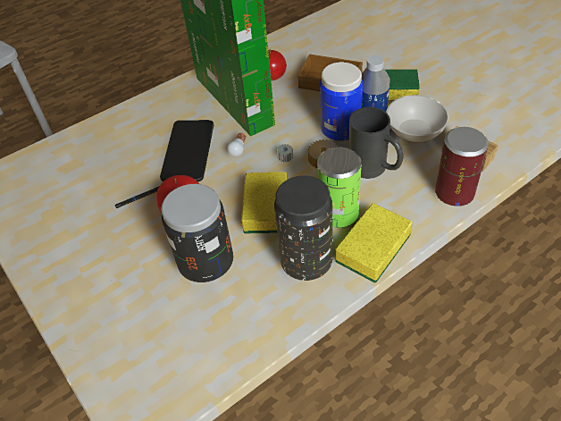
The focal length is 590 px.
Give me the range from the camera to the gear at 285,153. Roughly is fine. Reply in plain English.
The camera's distance to the gear at 285,153 comes out to 104 cm.

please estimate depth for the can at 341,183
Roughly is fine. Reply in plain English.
Looking through the camera, the can at 341,183 is about 87 cm away.

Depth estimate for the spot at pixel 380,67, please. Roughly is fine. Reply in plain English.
Judging by eye, the spot at pixel 380,67 is 101 cm from the camera.

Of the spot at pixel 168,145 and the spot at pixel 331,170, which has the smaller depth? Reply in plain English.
Looking at the spot at pixel 168,145 and the spot at pixel 331,170, the camera sits closer to the spot at pixel 331,170.

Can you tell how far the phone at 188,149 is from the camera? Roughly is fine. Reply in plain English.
From the lens, the phone at 188,149 is about 108 cm away.

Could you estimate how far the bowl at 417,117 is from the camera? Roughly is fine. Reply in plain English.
The camera is separated from the bowl at 417,117 by 110 cm.

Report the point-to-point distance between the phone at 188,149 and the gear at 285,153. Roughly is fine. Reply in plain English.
Straight-line distance, the phone at 188,149 to the gear at 285,153: 18 cm.

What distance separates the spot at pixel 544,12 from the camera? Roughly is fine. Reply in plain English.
Along the camera's viewing axis, the spot at pixel 544,12 is 132 cm out.

